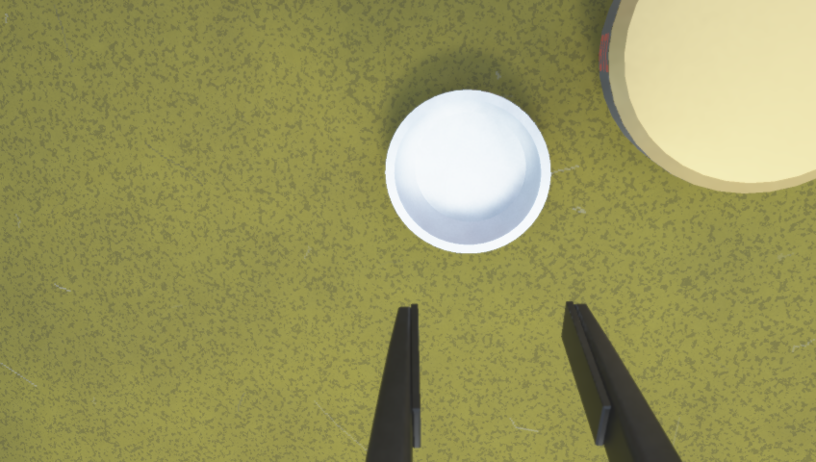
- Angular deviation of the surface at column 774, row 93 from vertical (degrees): 90
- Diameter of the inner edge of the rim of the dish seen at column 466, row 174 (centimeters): 5.2
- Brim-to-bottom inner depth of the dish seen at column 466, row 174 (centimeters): 1.4
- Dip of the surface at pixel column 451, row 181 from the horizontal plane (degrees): 0
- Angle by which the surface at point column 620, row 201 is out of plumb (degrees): 90
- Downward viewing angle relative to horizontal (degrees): 72
